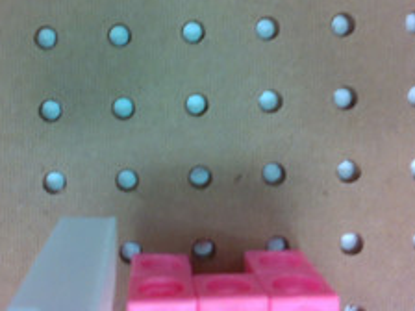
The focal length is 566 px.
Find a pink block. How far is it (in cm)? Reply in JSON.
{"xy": [226, 285], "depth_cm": 16.6}
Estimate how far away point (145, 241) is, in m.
0.197
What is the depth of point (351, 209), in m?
0.196
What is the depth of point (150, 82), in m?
0.195
